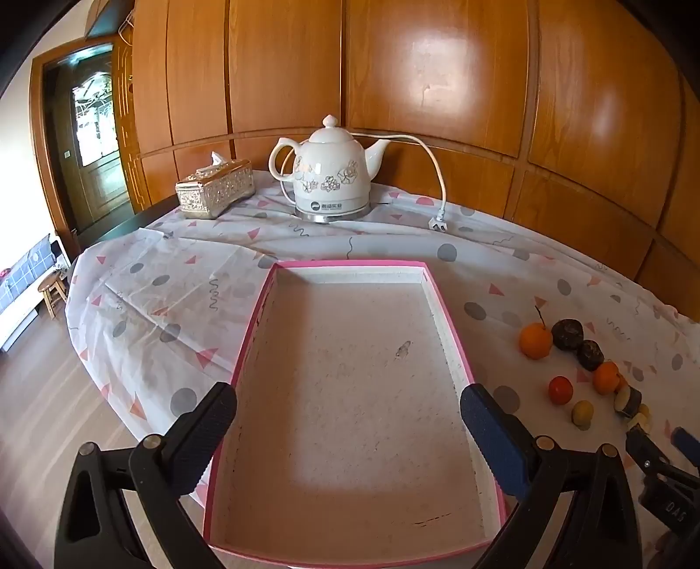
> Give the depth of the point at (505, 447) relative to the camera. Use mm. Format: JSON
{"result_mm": 64}
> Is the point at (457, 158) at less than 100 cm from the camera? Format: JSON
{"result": true}
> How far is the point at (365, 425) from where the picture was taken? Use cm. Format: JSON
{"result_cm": 19.4}
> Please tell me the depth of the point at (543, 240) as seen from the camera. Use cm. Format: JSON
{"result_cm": 42.5}
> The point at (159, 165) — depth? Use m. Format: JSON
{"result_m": 0.850}
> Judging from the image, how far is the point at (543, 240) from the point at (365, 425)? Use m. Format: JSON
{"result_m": 0.497}
